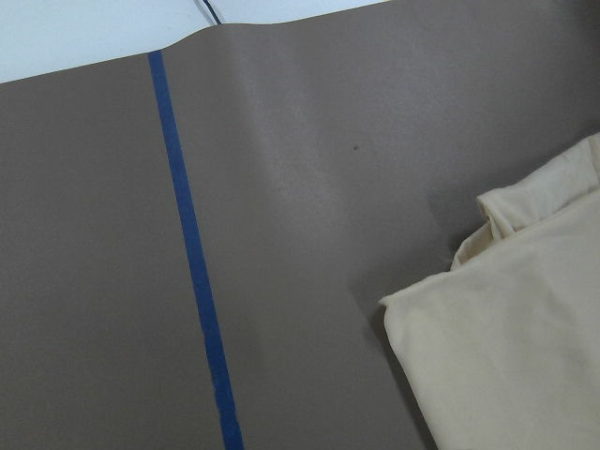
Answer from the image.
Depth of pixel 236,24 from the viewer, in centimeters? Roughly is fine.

33 centimeters

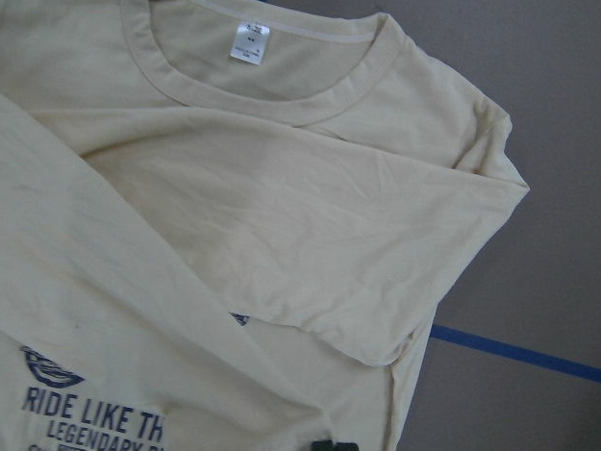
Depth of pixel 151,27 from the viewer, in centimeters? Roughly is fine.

30 centimeters

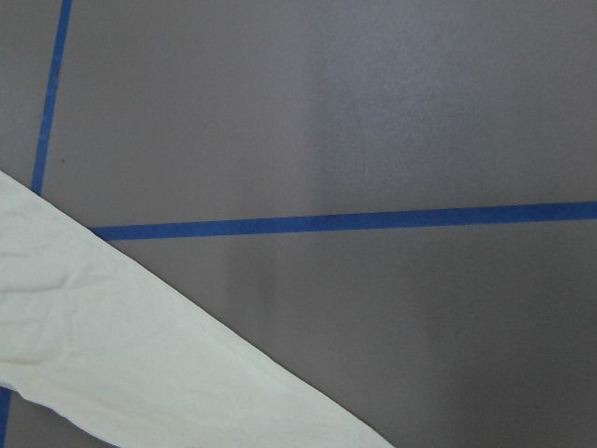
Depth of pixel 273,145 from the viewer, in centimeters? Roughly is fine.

29 centimeters

